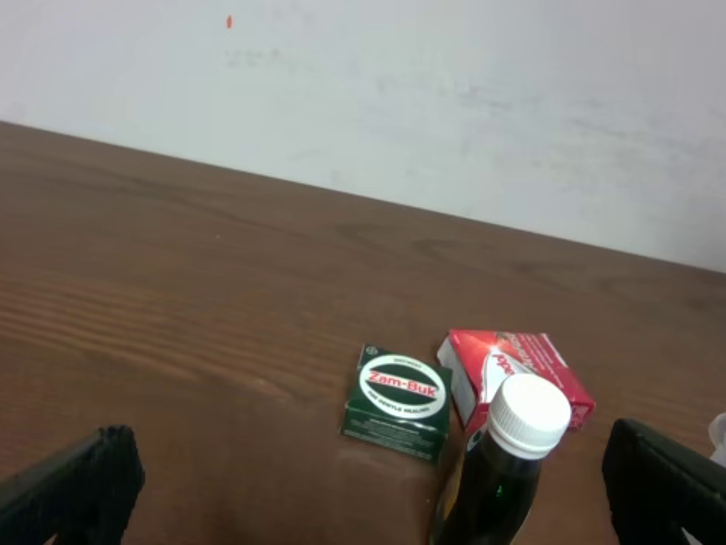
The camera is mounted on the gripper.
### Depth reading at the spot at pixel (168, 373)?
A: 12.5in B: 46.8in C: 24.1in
A

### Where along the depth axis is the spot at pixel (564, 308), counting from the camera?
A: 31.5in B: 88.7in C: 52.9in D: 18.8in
D

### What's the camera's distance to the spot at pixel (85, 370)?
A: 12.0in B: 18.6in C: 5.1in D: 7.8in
A

